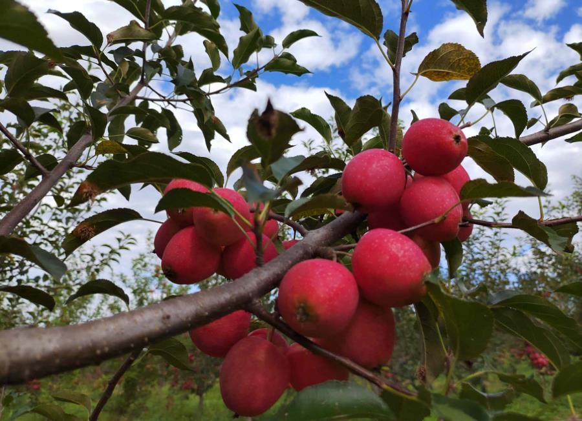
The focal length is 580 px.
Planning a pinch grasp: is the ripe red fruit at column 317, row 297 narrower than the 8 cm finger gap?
Yes.
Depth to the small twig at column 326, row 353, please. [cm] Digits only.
30.3
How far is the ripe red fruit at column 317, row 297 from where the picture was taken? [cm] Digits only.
28.6
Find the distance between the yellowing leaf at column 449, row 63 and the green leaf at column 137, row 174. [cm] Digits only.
24.2
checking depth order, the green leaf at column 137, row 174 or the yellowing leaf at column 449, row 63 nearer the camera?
green leaf
